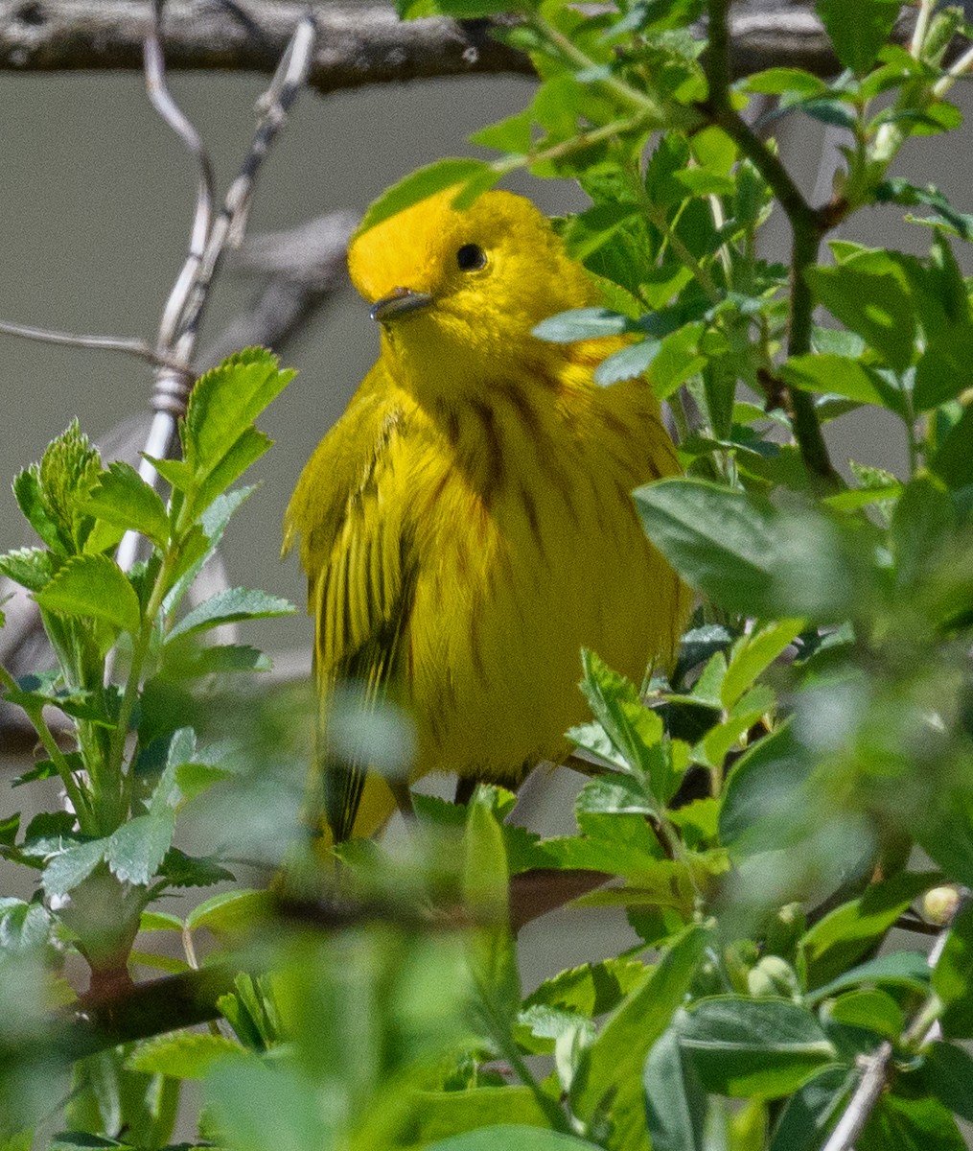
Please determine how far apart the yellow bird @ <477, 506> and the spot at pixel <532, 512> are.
Somewhere around 0.7 cm.
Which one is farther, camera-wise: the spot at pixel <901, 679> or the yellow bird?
Farther: the yellow bird
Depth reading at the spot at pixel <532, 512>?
It's roughly 29.9 cm from the lens.
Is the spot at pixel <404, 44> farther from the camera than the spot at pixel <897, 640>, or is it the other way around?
The spot at pixel <404, 44> is more distant.
